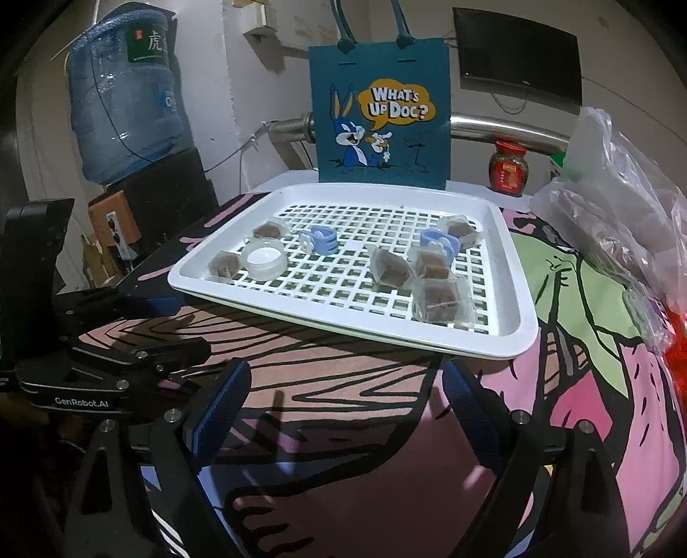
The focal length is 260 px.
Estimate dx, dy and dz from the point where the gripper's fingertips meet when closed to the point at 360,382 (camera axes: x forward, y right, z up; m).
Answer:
(0.033, 0.009, -0.024)

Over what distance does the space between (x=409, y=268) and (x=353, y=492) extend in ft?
0.527

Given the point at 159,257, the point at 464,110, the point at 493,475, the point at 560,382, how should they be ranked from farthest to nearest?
the point at 464,110 > the point at 159,257 > the point at 560,382 > the point at 493,475

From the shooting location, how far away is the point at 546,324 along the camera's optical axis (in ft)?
0.576

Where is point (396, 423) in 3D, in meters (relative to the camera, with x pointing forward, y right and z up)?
(0.138, 0.030, -0.079)

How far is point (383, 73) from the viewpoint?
1.159 ft

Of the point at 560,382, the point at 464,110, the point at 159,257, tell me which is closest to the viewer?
the point at 560,382

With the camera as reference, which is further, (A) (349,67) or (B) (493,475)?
(A) (349,67)

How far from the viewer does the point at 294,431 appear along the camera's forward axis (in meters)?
0.138

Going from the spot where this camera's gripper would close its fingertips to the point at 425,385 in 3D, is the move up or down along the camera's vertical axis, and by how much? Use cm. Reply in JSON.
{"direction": "down", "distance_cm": 2.6}

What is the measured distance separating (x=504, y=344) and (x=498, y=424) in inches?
3.10

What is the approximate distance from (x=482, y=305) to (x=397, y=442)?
0.124 metres

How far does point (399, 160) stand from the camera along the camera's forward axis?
17.39 inches

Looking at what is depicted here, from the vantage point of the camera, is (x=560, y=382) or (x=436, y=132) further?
(x=436, y=132)

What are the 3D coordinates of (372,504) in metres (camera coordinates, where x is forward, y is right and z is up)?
(0.101, 0.014, -0.110)

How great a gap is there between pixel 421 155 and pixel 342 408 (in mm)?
435

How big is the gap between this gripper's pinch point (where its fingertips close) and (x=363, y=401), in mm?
41

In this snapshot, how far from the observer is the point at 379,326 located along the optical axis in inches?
5.88

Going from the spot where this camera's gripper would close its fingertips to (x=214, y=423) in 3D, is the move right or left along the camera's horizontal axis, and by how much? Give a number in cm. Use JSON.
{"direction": "left", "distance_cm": 4.5}

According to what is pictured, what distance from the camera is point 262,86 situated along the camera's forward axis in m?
0.483

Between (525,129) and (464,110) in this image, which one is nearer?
(525,129)

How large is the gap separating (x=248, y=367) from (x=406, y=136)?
1.504ft

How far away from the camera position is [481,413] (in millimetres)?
75

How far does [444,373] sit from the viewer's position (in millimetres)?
112

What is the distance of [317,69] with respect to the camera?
1.208 ft

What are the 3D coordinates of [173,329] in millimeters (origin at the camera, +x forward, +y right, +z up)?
(211, -164, -40)

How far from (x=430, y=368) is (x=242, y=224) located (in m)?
0.271
